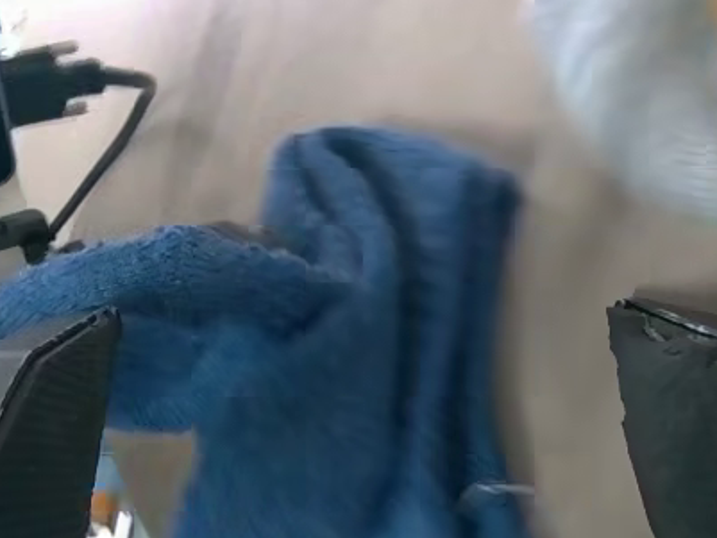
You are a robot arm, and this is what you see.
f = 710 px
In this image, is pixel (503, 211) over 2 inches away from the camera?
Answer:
Yes
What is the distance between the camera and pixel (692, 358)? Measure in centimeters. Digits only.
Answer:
8
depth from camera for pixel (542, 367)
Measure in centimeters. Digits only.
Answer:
12
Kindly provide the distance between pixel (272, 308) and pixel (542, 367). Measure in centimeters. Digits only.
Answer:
5
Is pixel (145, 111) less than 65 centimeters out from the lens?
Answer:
Yes
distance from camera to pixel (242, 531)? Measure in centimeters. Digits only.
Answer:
11
